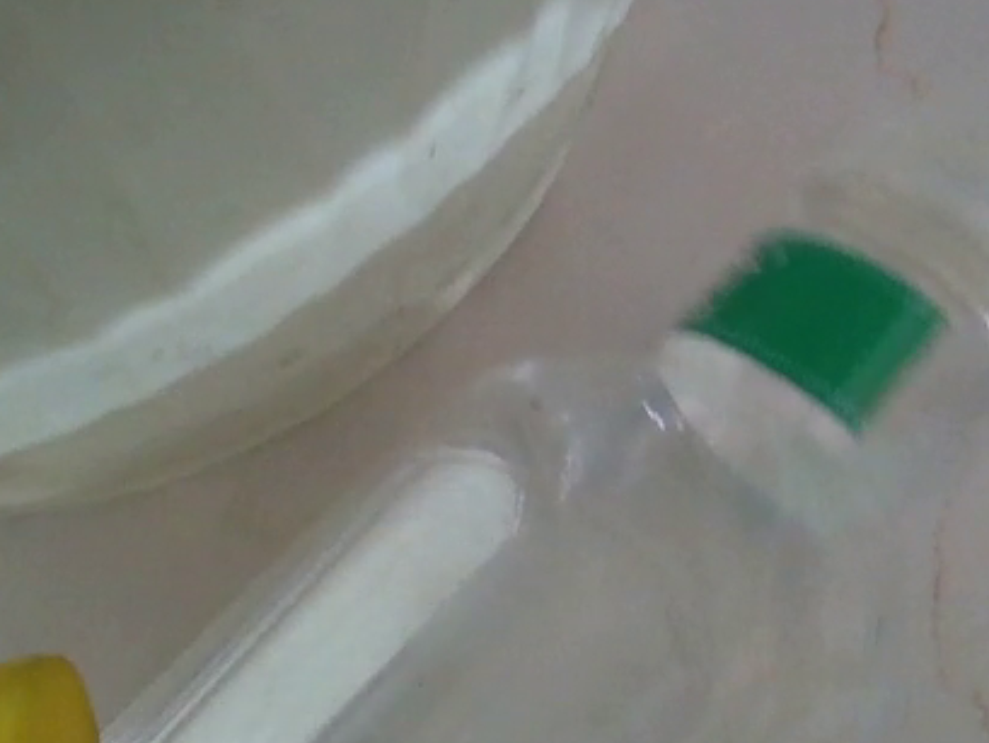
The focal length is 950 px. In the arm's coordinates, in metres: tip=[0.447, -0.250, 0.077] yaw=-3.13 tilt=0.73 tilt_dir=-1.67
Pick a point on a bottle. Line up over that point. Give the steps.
Bottle: pixel (557, 693)
Spot straight below the gripper: (532, 675)
Gap right in the picture ≈ 0.004 m
Gap up in the picture ≈ -0.002 m
Picture right, in the arm's axes = (cos(yaw), sin(yaw)) = (cos(-3.13), sin(-3.13)) = (-1.000, -0.012)
Picture up, in the arm's axes = (-sin(yaw), cos(yaw)) = (0.012, -1.000)
Move = gap right × picture right + gap up × picture up = 0.004 × (-1.000, -0.012) + (-0.002) × (0.012, -1.000) = (-0.004, 0.002) m
Target = tip + move = (0.447, -0.250) + (-0.004, 0.002) = (0.443, -0.248) m
Length of the move = √((-0.004)² + 0.002²) = 0.004 m
Already lined up (within 0.02 m)? 0.004 < 0.02, so yes
